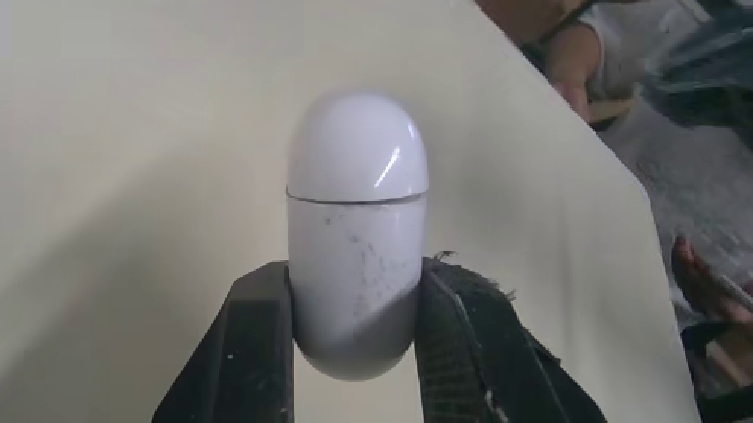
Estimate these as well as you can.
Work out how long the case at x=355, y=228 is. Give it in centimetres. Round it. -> 4
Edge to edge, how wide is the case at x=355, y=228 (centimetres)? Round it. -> 2
